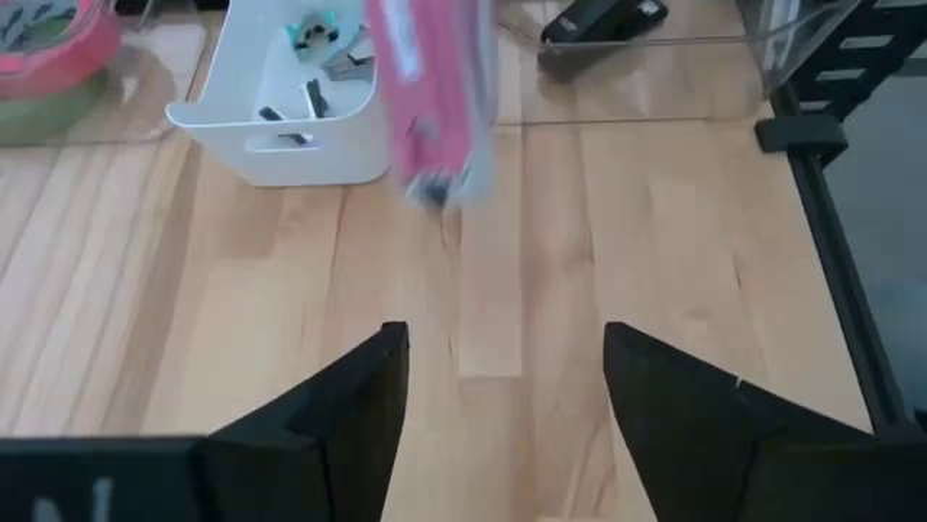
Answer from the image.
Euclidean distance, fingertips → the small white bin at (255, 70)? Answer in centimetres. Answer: 38.8
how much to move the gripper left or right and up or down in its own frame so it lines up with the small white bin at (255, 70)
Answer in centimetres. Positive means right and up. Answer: (-19.1, 7.6)
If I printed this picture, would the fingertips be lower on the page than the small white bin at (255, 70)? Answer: yes
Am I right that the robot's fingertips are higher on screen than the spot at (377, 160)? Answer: no
